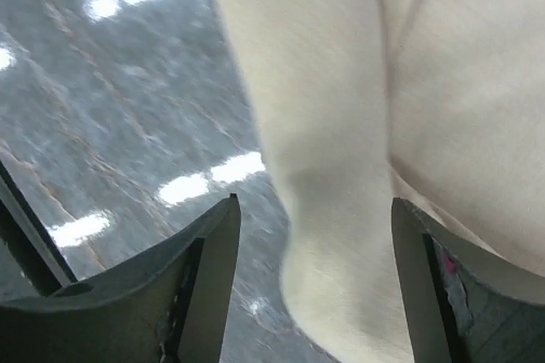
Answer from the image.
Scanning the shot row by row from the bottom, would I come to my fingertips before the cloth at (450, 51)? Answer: Yes
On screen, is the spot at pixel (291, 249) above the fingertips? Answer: No
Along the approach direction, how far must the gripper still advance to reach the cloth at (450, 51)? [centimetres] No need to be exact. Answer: 7 centimetres
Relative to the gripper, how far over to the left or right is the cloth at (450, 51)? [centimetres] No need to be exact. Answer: Right by 6 centimetres
